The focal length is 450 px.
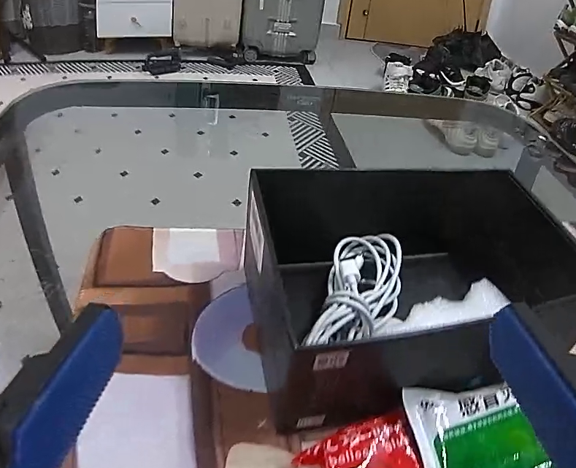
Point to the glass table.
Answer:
(135, 160)

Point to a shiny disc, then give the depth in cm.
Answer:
(223, 334), 24.5 cm

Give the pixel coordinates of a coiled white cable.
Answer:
[362, 282]

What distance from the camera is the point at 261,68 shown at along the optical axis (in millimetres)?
1814

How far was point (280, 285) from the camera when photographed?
177 millimetres

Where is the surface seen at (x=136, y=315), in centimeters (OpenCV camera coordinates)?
(-8.7, 4.8, 24.6)

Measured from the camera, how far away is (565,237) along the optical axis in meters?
0.23

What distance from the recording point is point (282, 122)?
0.54 meters

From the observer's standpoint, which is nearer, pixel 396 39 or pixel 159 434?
pixel 159 434

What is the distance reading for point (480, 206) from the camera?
0.29 m

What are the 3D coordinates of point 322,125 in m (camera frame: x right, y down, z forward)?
(0.042, -0.133, 0.542)

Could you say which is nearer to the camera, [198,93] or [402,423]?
[402,423]

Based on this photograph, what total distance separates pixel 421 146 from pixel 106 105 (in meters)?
0.40

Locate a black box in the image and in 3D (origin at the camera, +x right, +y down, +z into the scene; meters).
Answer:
(369, 361), at (0.031, 0.050, 0.168)

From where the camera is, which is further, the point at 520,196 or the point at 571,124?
the point at 571,124

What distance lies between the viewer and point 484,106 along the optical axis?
0.60 meters

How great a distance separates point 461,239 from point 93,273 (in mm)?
249

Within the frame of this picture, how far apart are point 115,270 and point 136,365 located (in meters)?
0.07

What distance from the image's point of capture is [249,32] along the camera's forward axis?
1.80 meters

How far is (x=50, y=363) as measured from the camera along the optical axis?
0.268 feet

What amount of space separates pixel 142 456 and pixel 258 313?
9.8 cm
